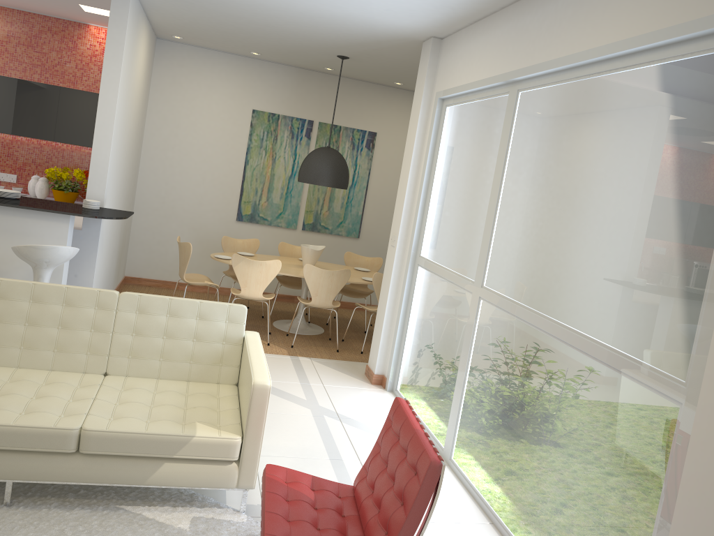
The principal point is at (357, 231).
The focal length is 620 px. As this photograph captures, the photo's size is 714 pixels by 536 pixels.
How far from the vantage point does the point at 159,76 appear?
25.9ft

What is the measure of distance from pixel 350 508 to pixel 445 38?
3.98 meters

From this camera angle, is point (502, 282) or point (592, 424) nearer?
point (592, 424)

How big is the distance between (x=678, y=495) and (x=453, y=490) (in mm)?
1867

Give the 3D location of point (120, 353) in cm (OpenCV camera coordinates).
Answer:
(-142, 73, 372)

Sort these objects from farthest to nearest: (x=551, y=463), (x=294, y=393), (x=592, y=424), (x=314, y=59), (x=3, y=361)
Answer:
1. (x=314, y=59)
2. (x=294, y=393)
3. (x=3, y=361)
4. (x=551, y=463)
5. (x=592, y=424)

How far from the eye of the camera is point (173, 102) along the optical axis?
798 centimetres

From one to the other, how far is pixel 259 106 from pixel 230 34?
146 cm

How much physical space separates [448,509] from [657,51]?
2743 millimetres

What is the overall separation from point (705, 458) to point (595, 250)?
1.12m

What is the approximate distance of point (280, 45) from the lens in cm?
700

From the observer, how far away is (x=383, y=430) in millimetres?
3031

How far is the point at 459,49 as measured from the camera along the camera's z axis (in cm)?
505

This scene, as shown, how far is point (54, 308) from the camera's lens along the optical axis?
366 cm

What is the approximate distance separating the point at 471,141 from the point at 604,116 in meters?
1.64

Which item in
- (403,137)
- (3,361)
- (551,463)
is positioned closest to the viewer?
(551,463)

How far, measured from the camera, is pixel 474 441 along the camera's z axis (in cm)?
399

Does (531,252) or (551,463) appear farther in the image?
(531,252)

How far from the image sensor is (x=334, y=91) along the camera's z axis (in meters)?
8.44

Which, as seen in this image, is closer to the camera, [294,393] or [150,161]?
[294,393]

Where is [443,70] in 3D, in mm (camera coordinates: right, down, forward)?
(749, -1385, 5327)

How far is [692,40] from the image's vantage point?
2.60m

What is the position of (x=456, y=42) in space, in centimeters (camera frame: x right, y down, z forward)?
(83, -157, 513)
